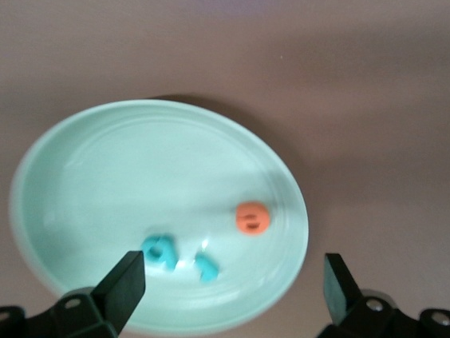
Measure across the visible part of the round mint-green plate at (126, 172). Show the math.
Actual size ≈ 19.5 cm
Edges: (27, 152), (294, 278)
Apparent size = √((294 − 27)² + (278 − 152)²) = 295 px
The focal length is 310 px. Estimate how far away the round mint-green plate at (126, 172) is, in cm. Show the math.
Depth = focal length × actual size / apparent size = 310 × 19.5 / 295 = 20.5 cm
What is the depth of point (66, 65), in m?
0.19
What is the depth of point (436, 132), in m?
0.21
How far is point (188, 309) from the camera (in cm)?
25.9
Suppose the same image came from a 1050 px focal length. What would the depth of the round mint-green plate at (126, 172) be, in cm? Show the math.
Depth = focal length × actual size / apparent size = 1050 × 19.5 / 295 = 69.4 cm
